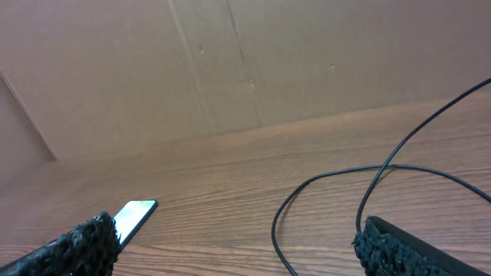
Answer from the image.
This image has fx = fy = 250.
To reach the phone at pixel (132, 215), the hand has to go left.
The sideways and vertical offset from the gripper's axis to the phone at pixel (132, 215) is 8 inches to the left and 10 inches down.
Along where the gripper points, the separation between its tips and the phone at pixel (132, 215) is 11 inches.
